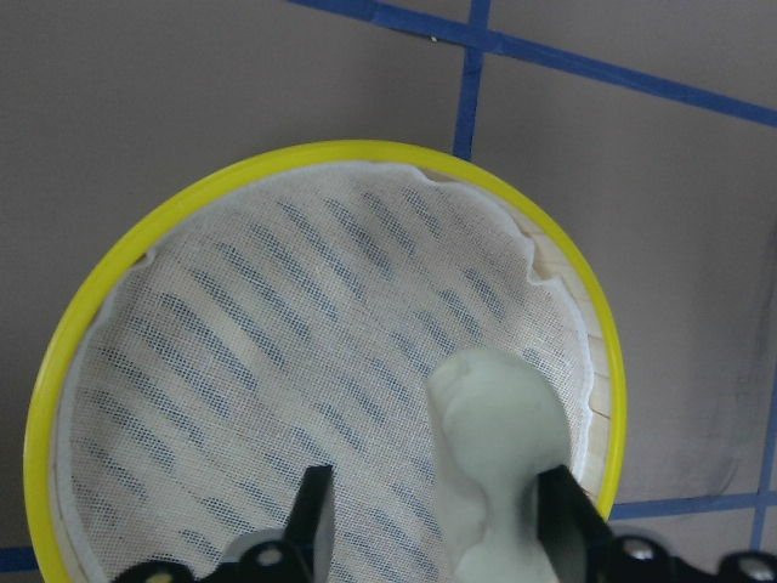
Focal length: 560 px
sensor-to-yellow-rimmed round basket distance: 0.223 m.
